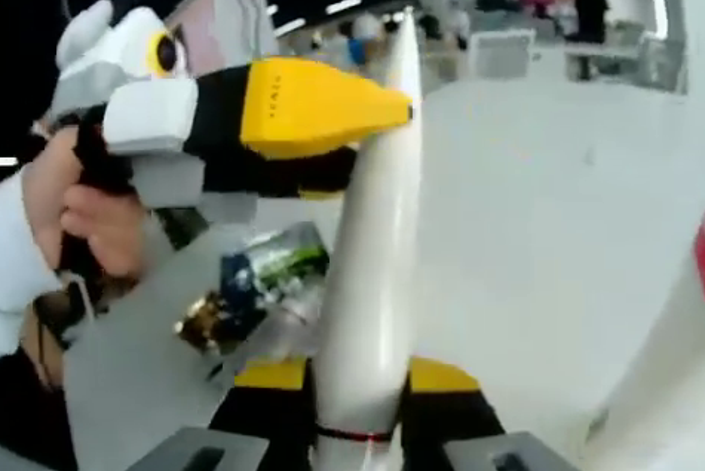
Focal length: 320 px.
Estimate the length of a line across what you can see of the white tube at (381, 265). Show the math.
Actual size ≈ 2.5 cm
Edges: (332, 258), (411, 270)
Apparent size = √((411 − 332)² + (270 − 258)²) = 80 px
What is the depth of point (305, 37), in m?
3.41
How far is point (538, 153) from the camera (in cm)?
36.5
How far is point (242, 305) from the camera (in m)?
0.26
